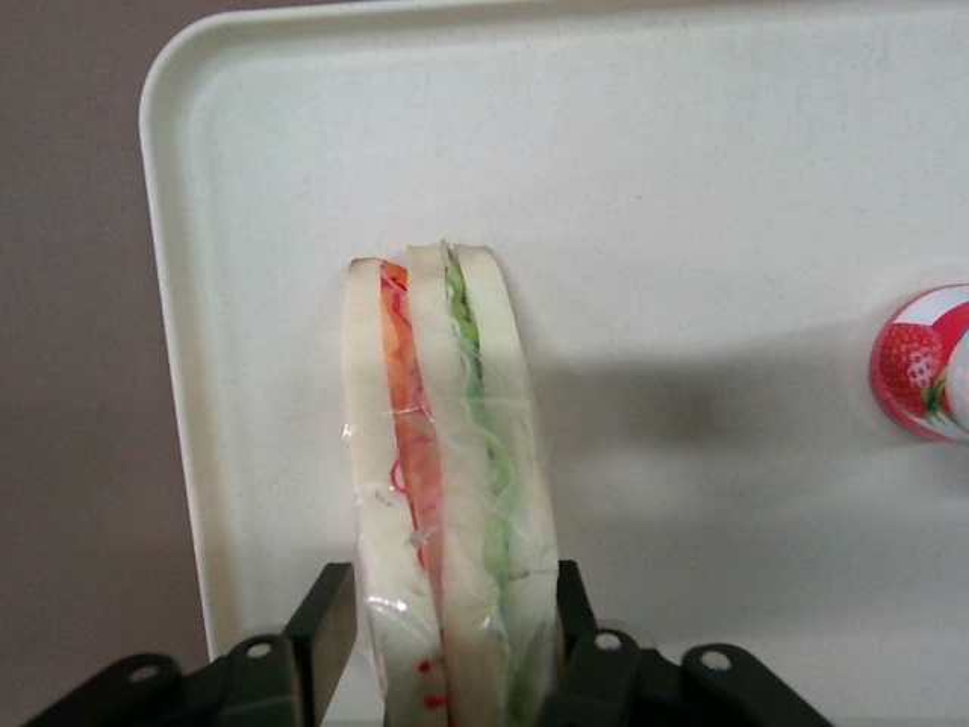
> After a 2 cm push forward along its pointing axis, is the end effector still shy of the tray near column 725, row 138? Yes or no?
Yes
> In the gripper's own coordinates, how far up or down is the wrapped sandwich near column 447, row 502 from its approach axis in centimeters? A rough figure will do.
up by 3
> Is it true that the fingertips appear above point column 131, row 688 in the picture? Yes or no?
Yes
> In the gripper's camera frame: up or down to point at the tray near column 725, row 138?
up
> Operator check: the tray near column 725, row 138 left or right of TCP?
right
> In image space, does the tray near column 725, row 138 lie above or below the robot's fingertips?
Above
